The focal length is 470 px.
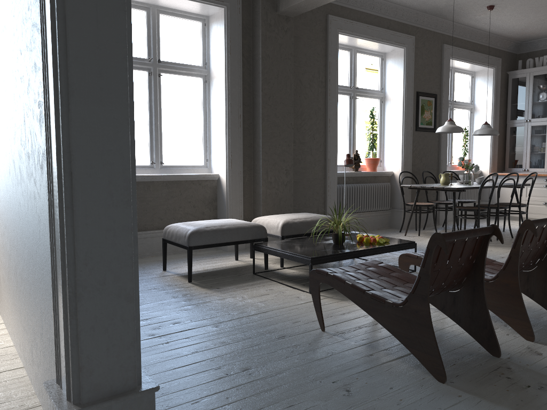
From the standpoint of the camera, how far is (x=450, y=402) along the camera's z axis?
206cm

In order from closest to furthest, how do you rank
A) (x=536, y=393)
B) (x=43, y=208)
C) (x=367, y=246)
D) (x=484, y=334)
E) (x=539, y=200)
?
(x=43, y=208)
(x=536, y=393)
(x=484, y=334)
(x=367, y=246)
(x=539, y=200)

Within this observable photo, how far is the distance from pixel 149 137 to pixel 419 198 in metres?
4.39

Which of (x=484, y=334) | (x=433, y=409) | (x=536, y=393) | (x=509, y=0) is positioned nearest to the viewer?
(x=433, y=409)

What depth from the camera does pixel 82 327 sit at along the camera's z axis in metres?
1.42

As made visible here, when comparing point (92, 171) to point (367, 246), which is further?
point (367, 246)

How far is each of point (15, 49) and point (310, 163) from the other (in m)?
4.40

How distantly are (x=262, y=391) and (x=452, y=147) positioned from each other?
7484mm

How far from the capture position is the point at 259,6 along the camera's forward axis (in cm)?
540

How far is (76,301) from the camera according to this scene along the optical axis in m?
1.41

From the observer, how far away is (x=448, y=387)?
2199mm

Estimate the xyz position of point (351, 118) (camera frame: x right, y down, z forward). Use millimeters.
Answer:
(875, -1305, 7158)

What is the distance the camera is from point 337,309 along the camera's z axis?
336 centimetres

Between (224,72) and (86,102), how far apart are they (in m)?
4.18

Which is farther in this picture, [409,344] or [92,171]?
[409,344]

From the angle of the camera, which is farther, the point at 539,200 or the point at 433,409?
the point at 539,200

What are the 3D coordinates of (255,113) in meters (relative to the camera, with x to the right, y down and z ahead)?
(-0.46, -1.08, 5.58)

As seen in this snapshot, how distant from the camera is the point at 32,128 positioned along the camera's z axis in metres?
1.84

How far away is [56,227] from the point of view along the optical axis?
1464 millimetres

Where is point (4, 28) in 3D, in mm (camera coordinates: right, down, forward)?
(-1426, -869, 2328)

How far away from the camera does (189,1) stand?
510 cm

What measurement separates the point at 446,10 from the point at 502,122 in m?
2.90

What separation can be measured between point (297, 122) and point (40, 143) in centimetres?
453
